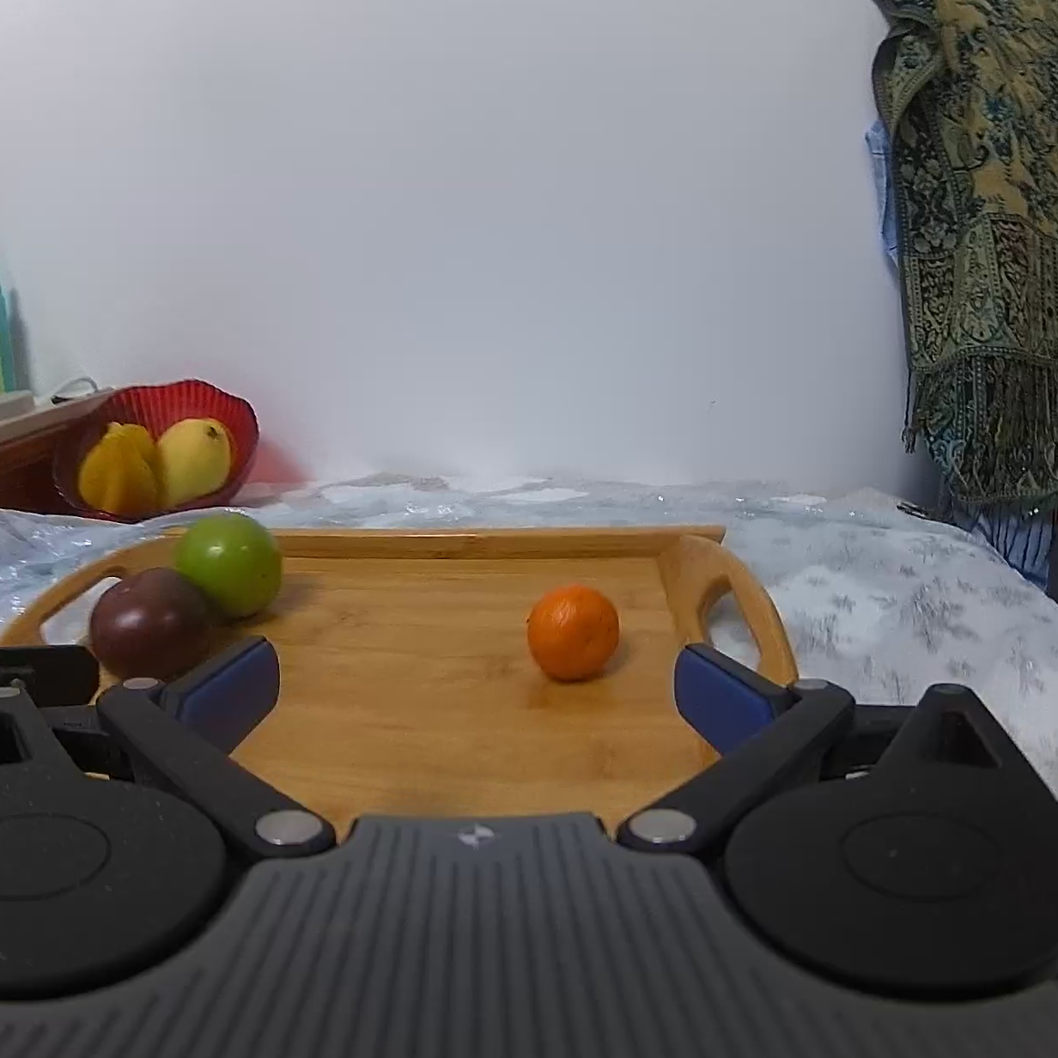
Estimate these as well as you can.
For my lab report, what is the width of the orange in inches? 1.5 inches
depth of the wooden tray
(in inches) 10.2 inches
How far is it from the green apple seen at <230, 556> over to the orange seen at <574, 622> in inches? 7.1 inches
